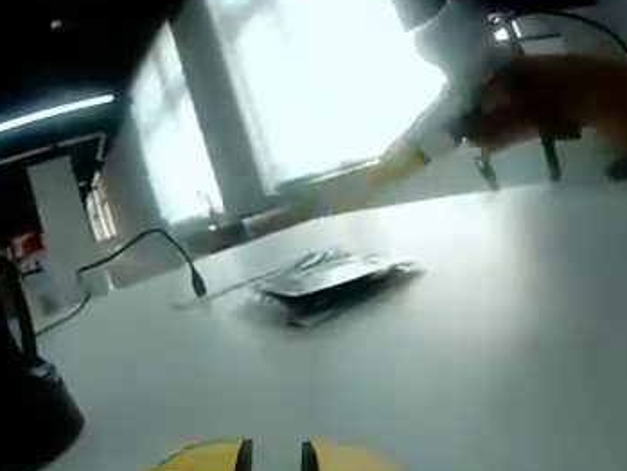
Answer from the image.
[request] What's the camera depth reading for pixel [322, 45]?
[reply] 177.5cm
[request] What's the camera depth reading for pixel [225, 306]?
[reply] 46.0cm
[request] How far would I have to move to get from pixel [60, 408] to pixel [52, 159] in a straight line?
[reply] 549.8cm
